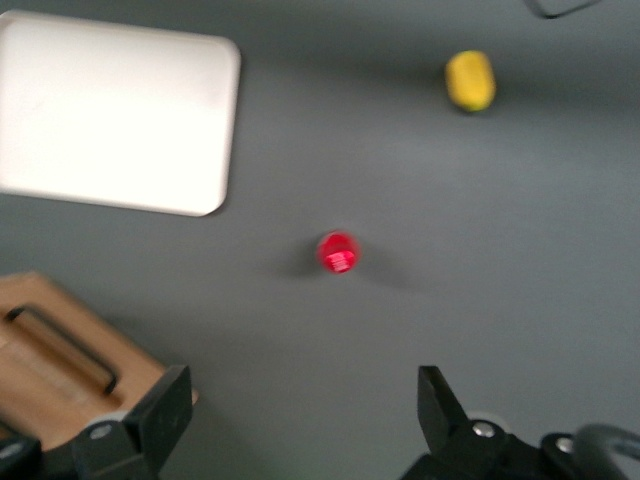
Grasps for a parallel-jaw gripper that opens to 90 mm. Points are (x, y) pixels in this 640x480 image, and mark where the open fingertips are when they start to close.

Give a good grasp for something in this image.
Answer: [[444, 91], [492, 80]]

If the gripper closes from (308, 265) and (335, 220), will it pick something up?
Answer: No

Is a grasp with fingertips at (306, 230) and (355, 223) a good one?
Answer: No

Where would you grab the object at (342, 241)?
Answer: [[314, 256], [363, 247]]

